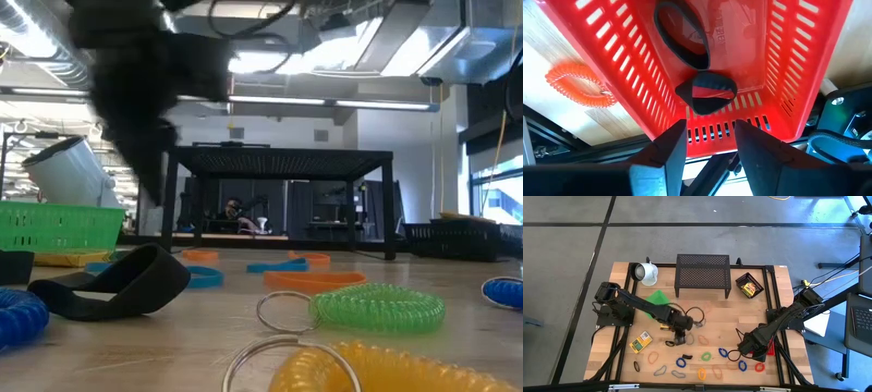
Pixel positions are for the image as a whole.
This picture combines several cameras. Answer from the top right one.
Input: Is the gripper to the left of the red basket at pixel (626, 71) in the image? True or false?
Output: false
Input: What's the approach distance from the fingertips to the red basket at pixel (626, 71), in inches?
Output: roughly 0.3 inches
